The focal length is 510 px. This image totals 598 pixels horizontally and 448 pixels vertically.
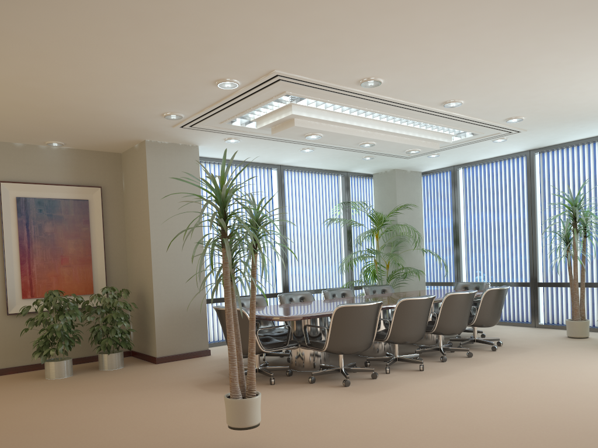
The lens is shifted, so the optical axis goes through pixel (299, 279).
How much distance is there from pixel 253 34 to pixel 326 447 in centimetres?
310

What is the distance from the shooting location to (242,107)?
5.71m

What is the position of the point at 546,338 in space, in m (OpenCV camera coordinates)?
(3.70, 0.90, 7.70)

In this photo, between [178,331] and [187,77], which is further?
[178,331]

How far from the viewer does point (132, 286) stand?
7587 mm

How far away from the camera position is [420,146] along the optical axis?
23.8 feet

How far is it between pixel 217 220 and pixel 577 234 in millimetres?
6121

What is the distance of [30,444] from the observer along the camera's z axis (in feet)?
12.8

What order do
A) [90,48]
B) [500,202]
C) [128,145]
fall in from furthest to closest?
[500,202], [128,145], [90,48]

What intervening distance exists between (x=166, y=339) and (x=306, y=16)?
4.77 metres

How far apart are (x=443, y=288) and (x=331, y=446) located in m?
7.47

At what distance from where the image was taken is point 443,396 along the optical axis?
4.74 meters

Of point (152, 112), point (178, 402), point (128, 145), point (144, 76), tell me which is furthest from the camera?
point (128, 145)

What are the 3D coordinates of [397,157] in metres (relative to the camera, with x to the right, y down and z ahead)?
(1.70, -2.08, 8.86)

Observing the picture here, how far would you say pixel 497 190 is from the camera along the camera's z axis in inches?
371

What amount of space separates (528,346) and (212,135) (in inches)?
204

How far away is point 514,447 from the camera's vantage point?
344 cm

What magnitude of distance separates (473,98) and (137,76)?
11.7 ft

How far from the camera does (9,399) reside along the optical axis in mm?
5386

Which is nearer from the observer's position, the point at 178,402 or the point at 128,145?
the point at 178,402

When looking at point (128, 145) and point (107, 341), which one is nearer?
point (107, 341)

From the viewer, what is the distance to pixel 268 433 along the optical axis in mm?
3928

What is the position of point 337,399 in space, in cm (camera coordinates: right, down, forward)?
(36, 113, 482)
